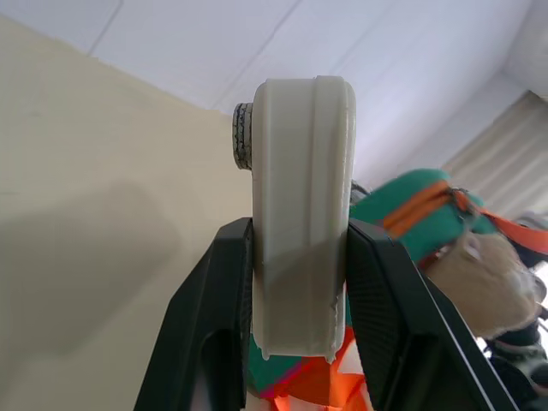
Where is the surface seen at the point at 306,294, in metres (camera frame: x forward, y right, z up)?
(0.090, 0.009, -0.024)

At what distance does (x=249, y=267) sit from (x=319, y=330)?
0.108ft

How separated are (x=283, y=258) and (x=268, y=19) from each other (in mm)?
684

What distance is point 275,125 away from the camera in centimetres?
8.3

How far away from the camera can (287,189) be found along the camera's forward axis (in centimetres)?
8.4

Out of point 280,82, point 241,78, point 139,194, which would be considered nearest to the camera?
point 280,82

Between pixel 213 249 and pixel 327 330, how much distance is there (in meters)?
0.04

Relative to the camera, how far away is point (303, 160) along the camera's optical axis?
0.08 m

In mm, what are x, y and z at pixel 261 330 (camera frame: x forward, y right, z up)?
(97, -3, -36)

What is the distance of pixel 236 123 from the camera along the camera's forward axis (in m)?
0.09

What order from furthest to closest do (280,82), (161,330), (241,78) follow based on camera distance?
(241,78) → (280,82) → (161,330)

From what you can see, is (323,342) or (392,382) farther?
(323,342)

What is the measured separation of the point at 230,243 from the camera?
0.250ft

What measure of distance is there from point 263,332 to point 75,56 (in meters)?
0.49

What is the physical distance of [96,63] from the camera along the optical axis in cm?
47.1

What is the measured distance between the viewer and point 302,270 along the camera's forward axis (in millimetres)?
88

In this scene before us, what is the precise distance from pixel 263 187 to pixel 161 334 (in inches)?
1.60

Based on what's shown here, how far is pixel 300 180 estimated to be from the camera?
0.273 ft

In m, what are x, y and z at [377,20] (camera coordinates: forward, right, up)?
(0.794, 0.249, 0.446)

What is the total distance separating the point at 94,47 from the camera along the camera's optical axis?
1.558 feet

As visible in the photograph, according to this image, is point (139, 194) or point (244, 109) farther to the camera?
point (139, 194)

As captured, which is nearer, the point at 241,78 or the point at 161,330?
the point at 161,330

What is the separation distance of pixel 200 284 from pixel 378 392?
0.04 m
